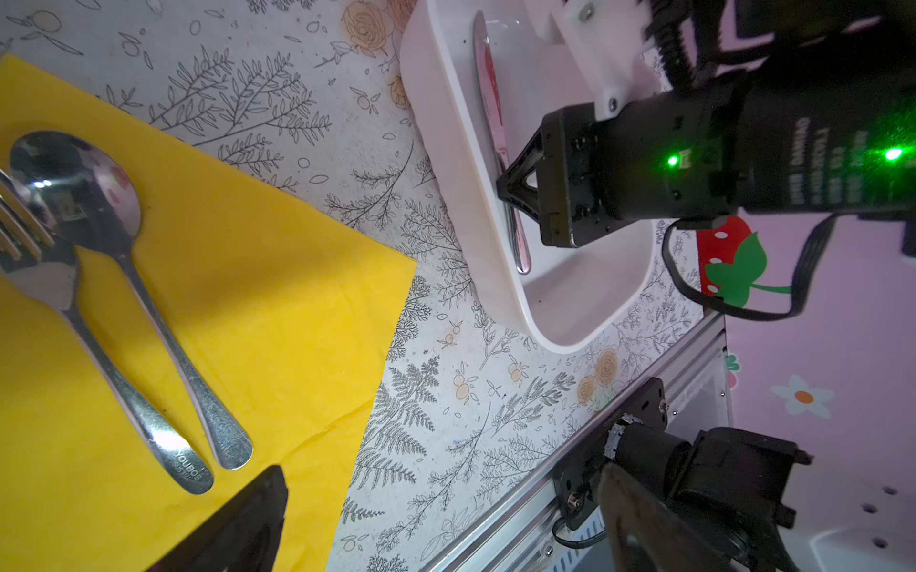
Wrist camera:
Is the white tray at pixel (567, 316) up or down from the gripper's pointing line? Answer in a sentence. In the gripper's frame, pointing straight at the white tray at pixel (567, 316) requires the gripper to move down.
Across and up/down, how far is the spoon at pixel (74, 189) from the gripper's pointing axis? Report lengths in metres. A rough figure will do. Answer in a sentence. In the tool frame, pointing the fingers straight at the spoon at pixel (74, 189) calls for a shift of 0.15 metres to the left and 0.07 metres up.
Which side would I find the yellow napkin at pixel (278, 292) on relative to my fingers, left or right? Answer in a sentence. With the gripper as reference, the yellow napkin at pixel (278, 292) sits to the left.
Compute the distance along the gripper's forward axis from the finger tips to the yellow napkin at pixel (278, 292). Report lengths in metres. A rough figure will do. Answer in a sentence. The fingertips would draw level with the yellow napkin at pixel (278, 292) after a forward move of 0.11 metres.
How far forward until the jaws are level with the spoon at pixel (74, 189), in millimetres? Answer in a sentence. The approach-axis offset between the TCP and the spoon at pixel (74, 189) is 75 millimetres.
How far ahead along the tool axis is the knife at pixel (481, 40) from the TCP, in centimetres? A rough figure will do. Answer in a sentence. For the fingertips to be even with the knife at pixel (481, 40), the arm must advance 24 centimetres.
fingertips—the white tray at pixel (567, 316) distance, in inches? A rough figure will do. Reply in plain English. Straight-line range from the fingertips to the white tray at pixel (567, 316): 8 inches.
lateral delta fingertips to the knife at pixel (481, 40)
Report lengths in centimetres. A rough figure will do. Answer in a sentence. To line the gripper up with the knife at pixel (481, 40), it needs to move 3 centimetres to the right.
